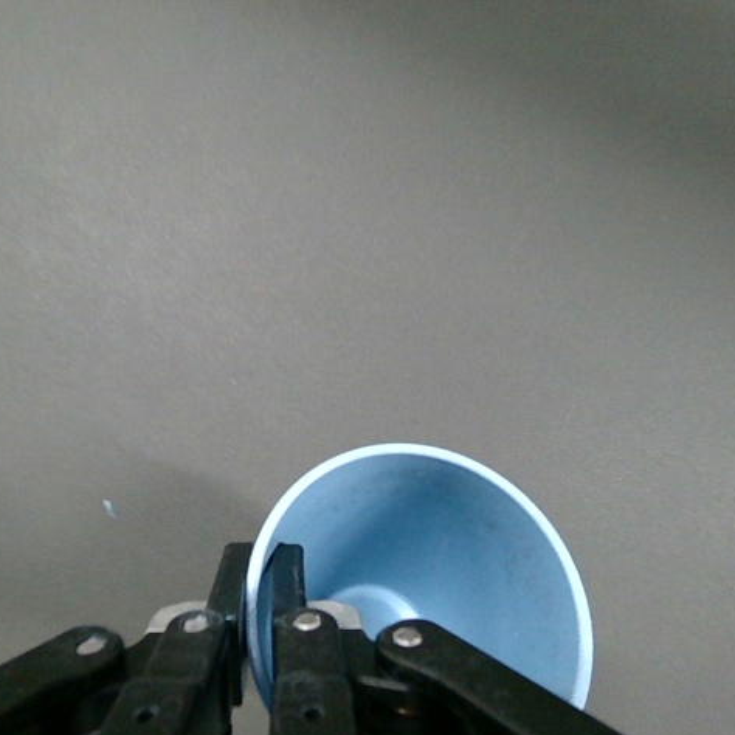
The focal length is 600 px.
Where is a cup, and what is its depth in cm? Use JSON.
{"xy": [441, 562], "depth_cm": 19.2}
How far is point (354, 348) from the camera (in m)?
0.289
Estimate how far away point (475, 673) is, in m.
0.101
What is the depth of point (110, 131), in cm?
30.7
